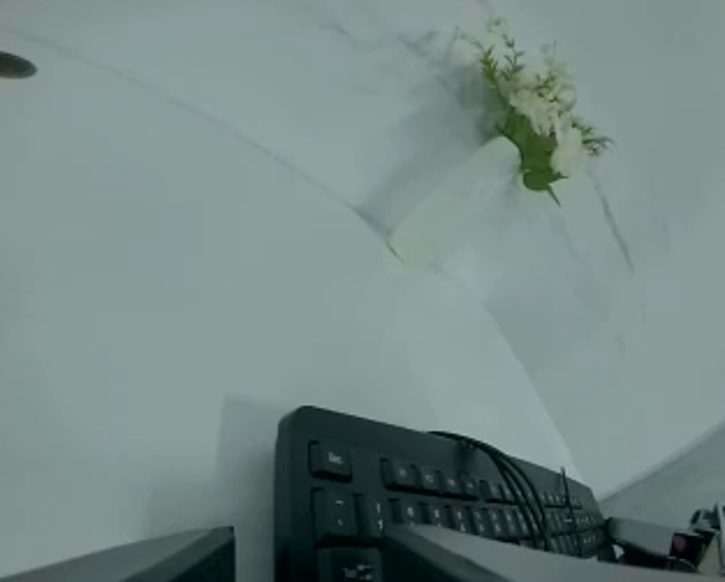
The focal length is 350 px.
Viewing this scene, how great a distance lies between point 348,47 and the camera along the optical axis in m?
0.37

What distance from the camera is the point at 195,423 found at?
5.40 inches

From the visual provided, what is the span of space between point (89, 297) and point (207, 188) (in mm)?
158

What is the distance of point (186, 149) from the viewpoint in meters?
0.29

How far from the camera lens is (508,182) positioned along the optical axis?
43.3 centimetres

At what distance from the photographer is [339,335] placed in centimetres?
26.3

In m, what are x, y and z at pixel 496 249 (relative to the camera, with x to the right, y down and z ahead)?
(0.240, -0.078, 0.623)

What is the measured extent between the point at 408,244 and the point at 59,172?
1.319 feet

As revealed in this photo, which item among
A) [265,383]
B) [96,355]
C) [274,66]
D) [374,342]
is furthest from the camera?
[274,66]

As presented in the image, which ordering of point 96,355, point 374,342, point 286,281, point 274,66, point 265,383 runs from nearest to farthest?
point 96,355 → point 265,383 → point 286,281 → point 374,342 → point 274,66

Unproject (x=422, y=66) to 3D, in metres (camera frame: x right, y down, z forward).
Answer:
(0.077, -0.274, 0.402)

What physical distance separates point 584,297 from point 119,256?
0.91 meters

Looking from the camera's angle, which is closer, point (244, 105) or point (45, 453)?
point (45, 453)

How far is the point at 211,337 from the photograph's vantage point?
177 millimetres

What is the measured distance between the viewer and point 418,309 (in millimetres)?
411

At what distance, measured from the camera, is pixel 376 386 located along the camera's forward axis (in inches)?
9.96

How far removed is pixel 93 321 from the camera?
132mm

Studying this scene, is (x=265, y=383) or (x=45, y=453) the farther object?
(x=265, y=383)

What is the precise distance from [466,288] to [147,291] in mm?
592

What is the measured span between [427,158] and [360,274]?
0.23m

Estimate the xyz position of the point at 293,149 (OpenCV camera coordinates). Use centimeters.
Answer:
(-8.4, -18.0, 43.0)

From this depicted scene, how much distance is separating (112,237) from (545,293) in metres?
0.78

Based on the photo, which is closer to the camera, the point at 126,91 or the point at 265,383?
the point at 265,383
